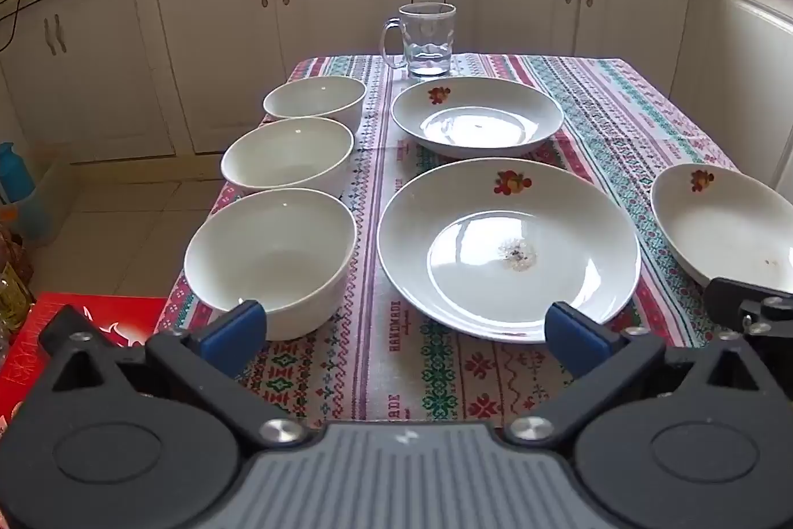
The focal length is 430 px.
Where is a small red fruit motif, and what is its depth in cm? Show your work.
Position in the image: (511, 182)
Edges: (495, 183), (531, 183)
Size in pixels = 531 - 495 = 36 px
Physical size: about 3.1 cm
Distance = focal length * physical size / size in pixels = 430 * 3.1 / 36 = 37.0 cm
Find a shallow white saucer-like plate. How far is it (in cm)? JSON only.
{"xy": [721, 220], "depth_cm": 31.7}
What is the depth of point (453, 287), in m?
0.276
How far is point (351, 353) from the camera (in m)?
0.247
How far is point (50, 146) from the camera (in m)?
1.263
